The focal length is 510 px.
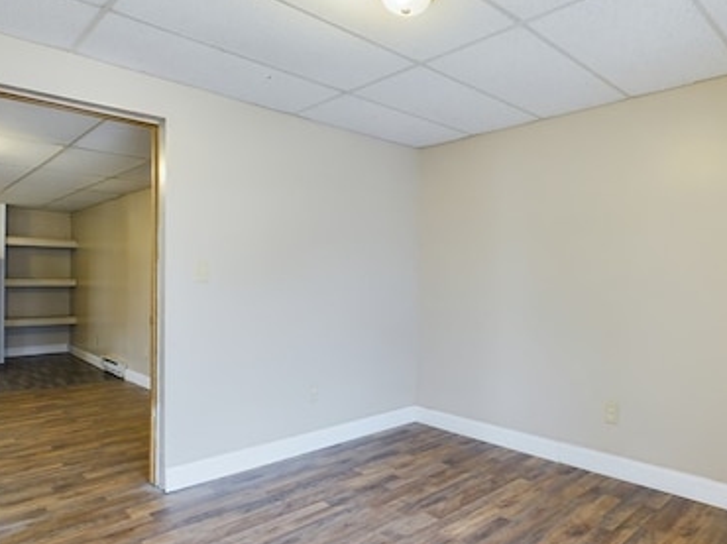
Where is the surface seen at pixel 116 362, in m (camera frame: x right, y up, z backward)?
(-3.07, -1.19, -7.14)

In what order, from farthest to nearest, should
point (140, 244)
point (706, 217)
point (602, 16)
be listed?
point (140, 244) → point (706, 217) → point (602, 16)

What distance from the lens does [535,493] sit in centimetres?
287

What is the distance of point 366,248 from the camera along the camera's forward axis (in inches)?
166

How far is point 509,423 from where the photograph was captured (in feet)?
12.1

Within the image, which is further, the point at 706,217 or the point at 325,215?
the point at 325,215

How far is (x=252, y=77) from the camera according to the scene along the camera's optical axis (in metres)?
3.13

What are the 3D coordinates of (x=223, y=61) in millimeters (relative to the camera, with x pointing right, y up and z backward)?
(-710, 1117, -2936)

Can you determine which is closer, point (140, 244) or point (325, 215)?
point (325, 215)

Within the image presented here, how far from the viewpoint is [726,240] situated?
258 centimetres

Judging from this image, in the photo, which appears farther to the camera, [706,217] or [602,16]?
[706,217]

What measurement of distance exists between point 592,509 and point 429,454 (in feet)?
4.16

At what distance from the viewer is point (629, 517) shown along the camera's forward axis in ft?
8.21

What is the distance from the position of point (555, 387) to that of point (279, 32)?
9.02ft

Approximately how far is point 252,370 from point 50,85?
1.93 meters

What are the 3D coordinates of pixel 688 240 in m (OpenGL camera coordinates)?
(1.93, 0.18, -2.74)

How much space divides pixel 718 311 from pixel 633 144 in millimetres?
1153

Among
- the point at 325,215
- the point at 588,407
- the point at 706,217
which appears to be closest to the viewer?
the point at 706,217

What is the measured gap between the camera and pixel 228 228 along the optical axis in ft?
11.5

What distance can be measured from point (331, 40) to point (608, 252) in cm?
209

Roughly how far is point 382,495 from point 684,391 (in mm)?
1894

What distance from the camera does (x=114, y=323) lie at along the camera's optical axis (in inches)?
293

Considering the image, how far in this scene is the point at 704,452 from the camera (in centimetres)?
262
